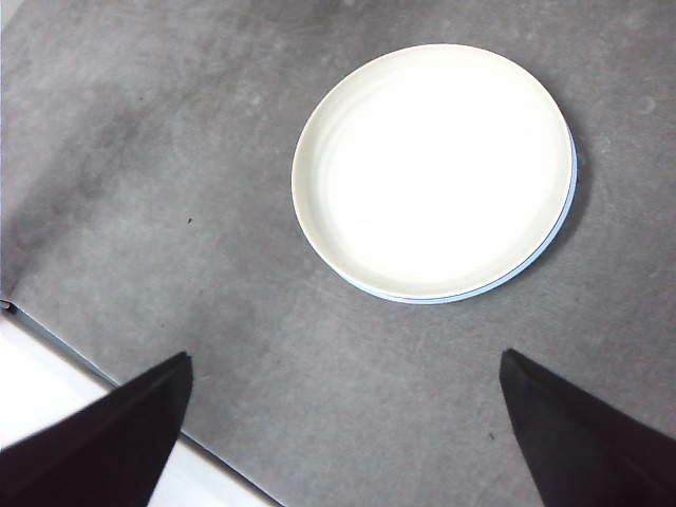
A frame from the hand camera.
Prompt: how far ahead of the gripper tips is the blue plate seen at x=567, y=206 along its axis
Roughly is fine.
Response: about 20 centimeters

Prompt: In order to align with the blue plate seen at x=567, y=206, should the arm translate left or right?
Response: right

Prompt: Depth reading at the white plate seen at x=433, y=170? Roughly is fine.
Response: about 38 centimeters

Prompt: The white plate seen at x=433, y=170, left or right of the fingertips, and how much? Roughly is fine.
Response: right: 7 centimeters

